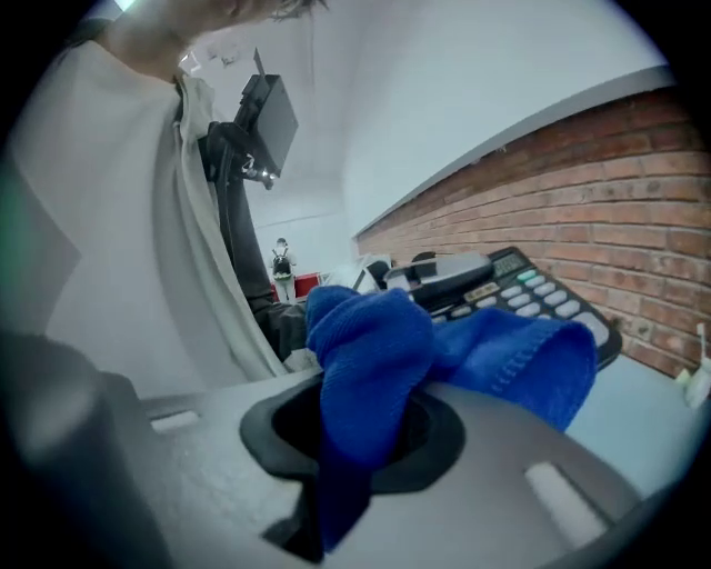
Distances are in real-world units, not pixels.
How long would a straight line from the spot at pixel x=503, y=245 to the spot at pixel x=277, y=193 be? No need to be exact. Tell me briefly. -> Looks like 14 feet.
Estimate how far the spot at pixel x=423, y=155 lies from the spot at pixel x=292, y=242 in the physical scene. No need to be exact. Tell me briefly. -> Approximately 11 feet.
Taking depth into account, what's the distance between the spot at pixel x=331, y=236 and the spot at pixel x=369, y=171? No need to be exact. Tell me briefly. -> Approximately 8 feet.
Find how much deeper the spot at pixel x=277, y=193 is than the spot at pixel x=423, y=155 in this image. No need to be exact. Tell me briefly. -> Around 9 feet, I think.
